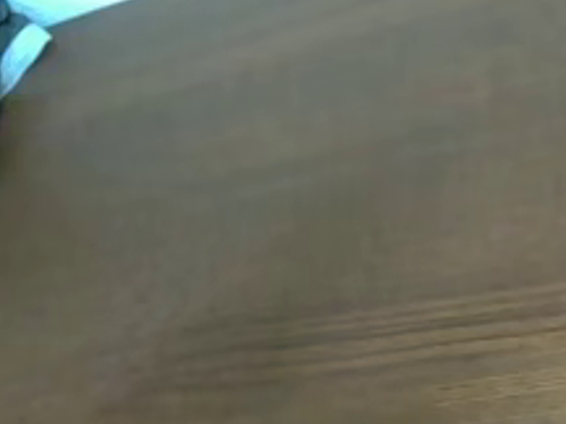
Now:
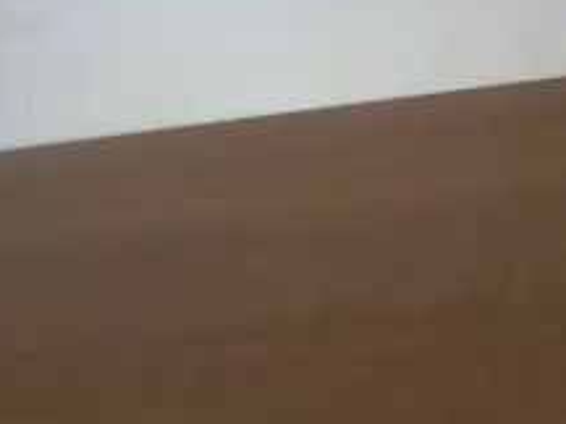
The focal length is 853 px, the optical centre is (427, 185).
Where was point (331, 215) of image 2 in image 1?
[482, 8]
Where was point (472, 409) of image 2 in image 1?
out of view
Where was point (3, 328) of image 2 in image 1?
[252, 148]
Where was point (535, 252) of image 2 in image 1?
out of view
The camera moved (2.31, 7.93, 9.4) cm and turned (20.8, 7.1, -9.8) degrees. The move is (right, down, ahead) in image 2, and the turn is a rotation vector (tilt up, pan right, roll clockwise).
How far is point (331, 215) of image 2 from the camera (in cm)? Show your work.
Match in image 1: (482, 8)
Lens distortion: small
With the camera's turn undone = (482, 8) rotated by (-20.8, -7.1, 9.8) degrees = (378, 323)
Parallax in y = 323 − 215 = 108 px
Pixels from centre = 323 − 185 = 138 px
Depth = (focal length × move down − pixels from centre × move ahead) / parallax = (853 × 7.93 − 138 × 9.4) / 108 = (6764.29 − 1297.2) / 108 = 5467.09 / 108 = 50.6 cm
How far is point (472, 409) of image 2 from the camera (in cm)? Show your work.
Match in image 1: out of view, so can't triangulate
Estimated depth ≈ 35.0 cm
